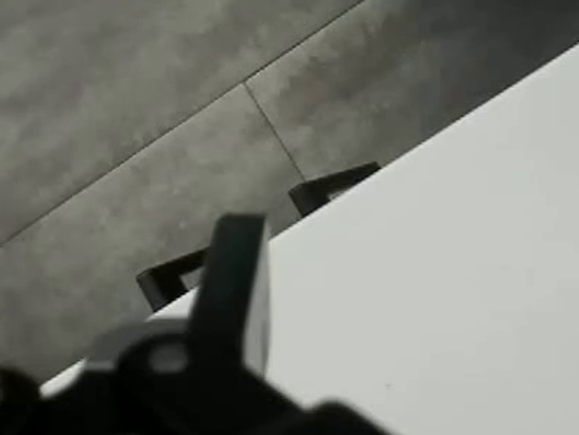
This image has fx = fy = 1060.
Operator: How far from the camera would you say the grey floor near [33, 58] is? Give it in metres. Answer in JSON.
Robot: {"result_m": 1.44}
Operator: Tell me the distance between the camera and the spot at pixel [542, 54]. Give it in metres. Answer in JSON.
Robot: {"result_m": 1.26}
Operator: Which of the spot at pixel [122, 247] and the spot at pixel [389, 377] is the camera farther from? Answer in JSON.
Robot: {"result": "spot at pixel [122, 247]"}
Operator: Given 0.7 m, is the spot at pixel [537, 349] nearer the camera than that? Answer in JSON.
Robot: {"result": true}
